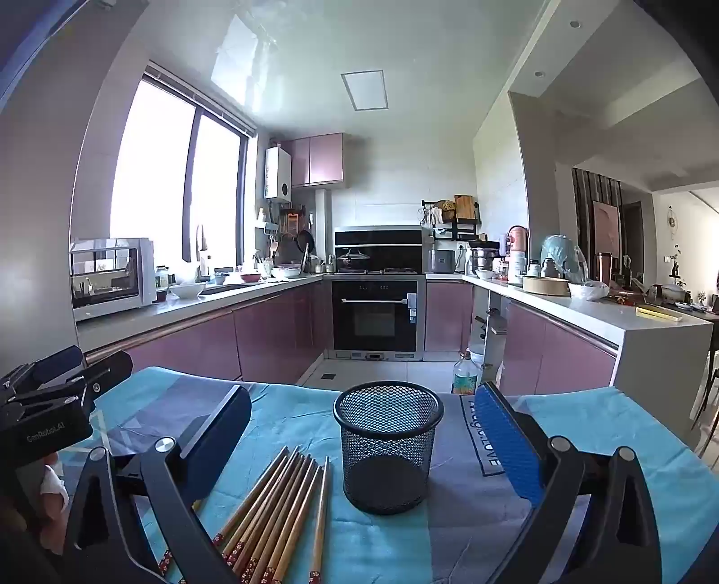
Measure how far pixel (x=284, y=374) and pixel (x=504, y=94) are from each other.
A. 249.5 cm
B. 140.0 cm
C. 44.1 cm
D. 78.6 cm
A.
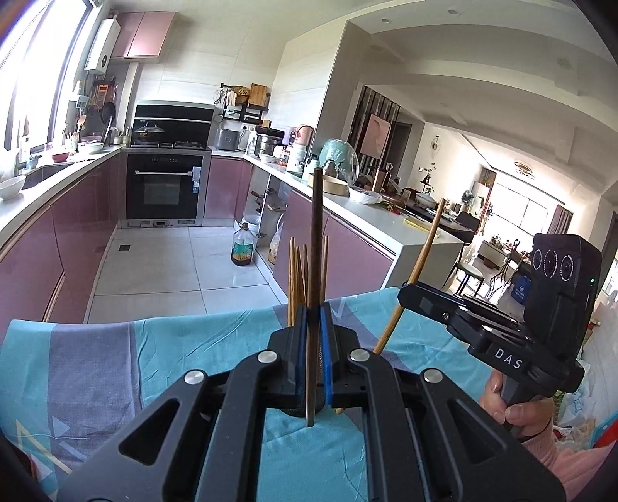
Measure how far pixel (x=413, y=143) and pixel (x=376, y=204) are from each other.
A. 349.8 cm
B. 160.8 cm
A.
